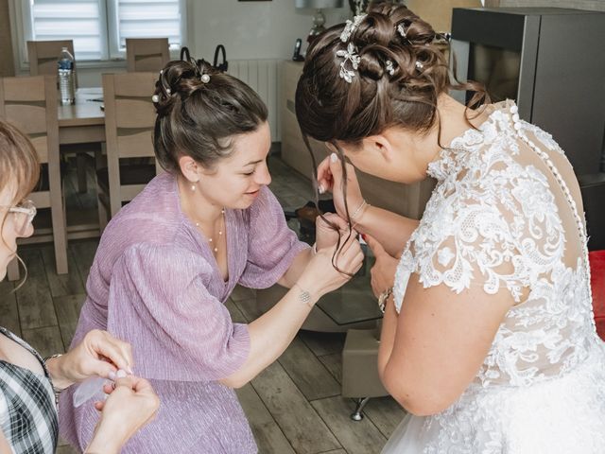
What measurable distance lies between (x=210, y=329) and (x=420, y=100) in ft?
1.96

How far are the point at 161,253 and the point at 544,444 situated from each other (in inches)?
29.9

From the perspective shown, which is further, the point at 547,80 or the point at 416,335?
the point at 547,80

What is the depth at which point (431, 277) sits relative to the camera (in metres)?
1.12

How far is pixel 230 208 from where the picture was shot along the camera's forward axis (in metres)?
1.74

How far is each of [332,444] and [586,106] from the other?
1.48 metres

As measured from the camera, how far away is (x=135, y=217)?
5.21ft

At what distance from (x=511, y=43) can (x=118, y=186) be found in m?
2.16

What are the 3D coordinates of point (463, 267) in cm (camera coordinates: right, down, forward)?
(22, 6, 110)

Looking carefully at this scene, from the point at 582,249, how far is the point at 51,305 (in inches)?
112

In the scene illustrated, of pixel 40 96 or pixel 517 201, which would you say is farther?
pixel 40 96

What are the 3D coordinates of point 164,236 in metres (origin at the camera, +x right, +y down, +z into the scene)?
(-0.27, 0.02, 1.56)

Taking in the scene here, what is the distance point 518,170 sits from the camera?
118 centimetres

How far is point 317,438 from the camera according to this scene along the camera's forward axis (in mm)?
2598

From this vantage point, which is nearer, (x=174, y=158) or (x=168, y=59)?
(x=174, y=158)

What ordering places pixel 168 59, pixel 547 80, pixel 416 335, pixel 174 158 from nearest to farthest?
1. pixel 416 335
2. pixel 174 158
3. pixel 547 80
4. pixel 168 59

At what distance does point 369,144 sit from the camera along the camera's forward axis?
126 centimetres

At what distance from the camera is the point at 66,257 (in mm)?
4051

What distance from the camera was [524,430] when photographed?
1326mm

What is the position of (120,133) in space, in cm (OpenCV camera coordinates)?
(-91, -46, 398)

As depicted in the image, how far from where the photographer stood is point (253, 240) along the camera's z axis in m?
1.85

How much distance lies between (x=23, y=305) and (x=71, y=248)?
80 cm

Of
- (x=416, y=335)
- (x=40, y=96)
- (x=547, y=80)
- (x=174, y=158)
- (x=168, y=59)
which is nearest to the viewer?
(x=416, y=335)
